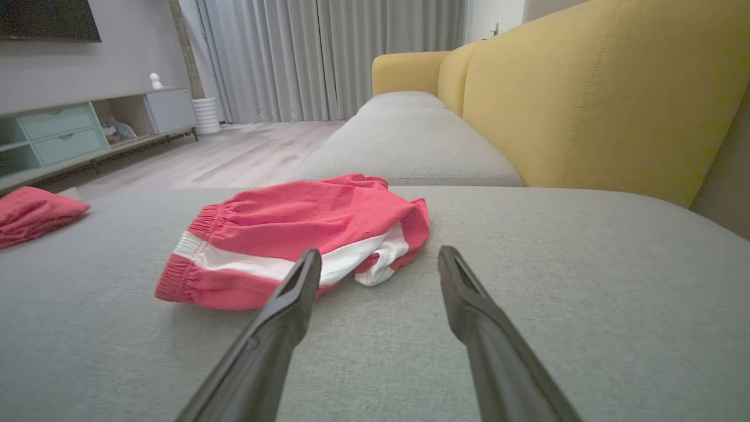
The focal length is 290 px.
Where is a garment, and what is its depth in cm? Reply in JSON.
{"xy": [340, 214], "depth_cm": 30.0}
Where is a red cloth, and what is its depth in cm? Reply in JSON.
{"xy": [55, 211], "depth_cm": 38.4}
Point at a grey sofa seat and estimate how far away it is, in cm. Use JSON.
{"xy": [613, 273], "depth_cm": 25.8}
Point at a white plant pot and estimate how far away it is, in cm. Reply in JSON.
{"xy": [204, 106], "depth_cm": 299.5}
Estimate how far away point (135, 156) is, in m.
2.422
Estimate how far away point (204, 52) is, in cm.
344.7
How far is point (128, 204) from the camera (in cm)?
46.5
